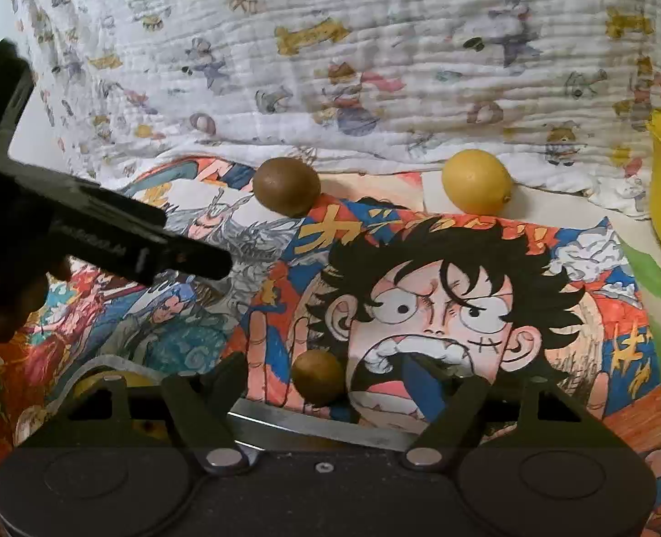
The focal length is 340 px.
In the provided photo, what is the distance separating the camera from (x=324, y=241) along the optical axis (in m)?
0.27

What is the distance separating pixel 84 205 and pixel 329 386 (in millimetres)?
144

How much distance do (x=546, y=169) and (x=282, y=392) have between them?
0.31 metres

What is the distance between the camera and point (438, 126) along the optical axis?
0.30 m

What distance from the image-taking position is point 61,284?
0.27 meters

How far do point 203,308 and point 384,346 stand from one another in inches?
5.27

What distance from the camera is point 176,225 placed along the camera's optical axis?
1.063 feet

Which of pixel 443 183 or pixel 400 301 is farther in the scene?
pixel 443 183

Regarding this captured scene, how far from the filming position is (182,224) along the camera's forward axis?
325 mm

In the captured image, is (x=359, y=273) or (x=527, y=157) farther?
(x=527, y=157)

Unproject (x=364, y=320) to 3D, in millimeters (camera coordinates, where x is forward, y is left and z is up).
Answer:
(210, -21, -32)

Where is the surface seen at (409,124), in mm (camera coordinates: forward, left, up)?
(306, -77, 141)

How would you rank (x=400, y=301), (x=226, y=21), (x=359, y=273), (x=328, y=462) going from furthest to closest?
(x=226, y=21), (x=359, y=273), (x=400, y=301), (x=328, y=462)

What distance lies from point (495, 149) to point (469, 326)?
20.6 centimetres

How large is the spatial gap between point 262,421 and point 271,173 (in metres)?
0.21

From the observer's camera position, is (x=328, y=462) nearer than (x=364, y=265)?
Yes

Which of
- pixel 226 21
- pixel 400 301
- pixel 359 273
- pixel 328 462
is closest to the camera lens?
pixel 328 462

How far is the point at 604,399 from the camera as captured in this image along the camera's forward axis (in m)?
0.12

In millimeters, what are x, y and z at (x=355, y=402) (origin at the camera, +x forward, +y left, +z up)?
(170, -13, -70)

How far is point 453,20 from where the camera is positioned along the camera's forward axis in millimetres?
222

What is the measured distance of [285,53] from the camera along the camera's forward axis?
285 mm

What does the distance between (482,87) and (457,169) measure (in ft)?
0.29

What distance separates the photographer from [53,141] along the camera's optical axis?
19.65 inches
